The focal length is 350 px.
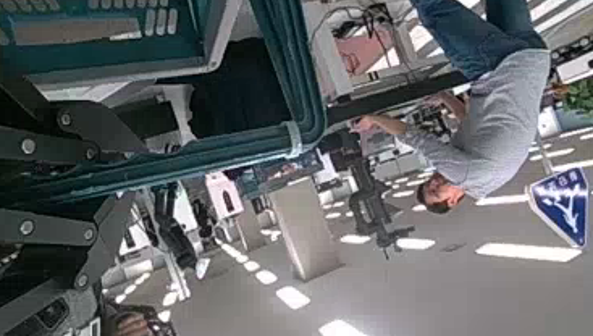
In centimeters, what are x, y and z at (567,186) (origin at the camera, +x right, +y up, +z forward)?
(179.5, -12.4, 232.5)

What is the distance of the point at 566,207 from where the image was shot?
226.5 cm

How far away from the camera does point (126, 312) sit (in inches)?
35.52

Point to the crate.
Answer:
(157, 28)

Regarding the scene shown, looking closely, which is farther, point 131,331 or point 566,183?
point 566,183

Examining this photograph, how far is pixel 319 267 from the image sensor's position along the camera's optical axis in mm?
6152

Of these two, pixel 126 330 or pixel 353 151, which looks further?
pixel 353 151

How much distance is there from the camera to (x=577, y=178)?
2.361 metres

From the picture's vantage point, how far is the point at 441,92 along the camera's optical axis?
2068mm

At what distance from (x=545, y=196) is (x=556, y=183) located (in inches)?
5.49

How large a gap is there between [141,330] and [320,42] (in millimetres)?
1576

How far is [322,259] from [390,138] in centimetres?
428.8

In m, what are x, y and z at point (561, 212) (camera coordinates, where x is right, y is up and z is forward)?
(1.697, -0.286, 2.247)

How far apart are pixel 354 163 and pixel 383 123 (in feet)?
1.425

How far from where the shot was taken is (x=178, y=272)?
2.583 m

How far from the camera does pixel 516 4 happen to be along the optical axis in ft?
5.154

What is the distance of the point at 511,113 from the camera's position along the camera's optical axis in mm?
1522
